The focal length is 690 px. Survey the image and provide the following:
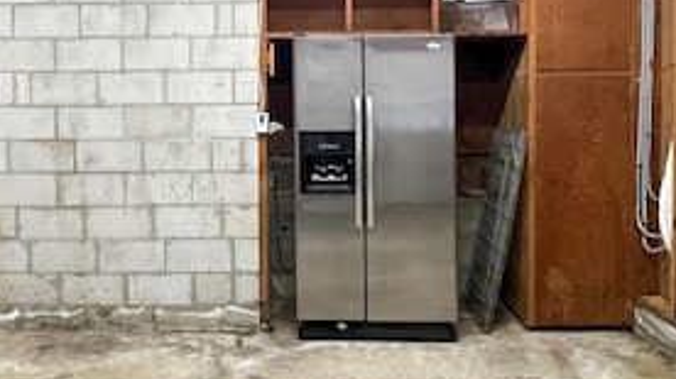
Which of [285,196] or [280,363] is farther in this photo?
[285,196]

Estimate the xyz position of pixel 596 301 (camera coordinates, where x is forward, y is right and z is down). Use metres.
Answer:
(4.12, 1.47, 0.62)

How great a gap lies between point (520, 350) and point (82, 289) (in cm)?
250

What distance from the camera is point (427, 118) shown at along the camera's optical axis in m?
3.86

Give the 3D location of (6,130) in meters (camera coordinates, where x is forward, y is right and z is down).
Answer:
(3.99, -1.96, -0.35)

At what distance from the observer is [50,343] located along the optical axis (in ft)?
12.8

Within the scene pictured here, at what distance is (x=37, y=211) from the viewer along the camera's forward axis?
4052mm

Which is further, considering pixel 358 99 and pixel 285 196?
pixel 285 196

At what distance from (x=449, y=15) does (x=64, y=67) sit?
2337 mm

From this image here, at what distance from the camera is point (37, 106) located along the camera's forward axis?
3.98 metres

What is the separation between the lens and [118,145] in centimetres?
401

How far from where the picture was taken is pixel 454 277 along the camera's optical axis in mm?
3955

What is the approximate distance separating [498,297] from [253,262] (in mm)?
1506

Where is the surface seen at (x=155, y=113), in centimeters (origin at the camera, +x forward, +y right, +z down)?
(399, -107, -45)

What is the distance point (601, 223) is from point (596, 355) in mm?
741

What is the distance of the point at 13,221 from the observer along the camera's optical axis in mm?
4056

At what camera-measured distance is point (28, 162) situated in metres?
4.02

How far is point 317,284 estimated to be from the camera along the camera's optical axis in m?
3.98

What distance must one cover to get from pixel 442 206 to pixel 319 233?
2.30 feet

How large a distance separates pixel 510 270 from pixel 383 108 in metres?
1.41
